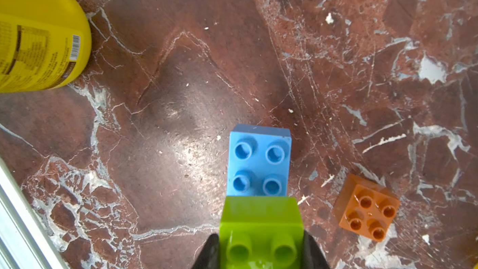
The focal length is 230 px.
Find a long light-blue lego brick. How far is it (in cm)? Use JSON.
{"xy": [260, 145], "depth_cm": 11.7}
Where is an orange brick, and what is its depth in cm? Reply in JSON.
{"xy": [367, 205], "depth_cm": 15.4}
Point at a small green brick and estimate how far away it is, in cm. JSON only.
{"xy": [262, 229], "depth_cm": 8.6}
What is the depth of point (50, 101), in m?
0.185
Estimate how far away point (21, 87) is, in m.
0.140
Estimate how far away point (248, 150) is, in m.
0.117
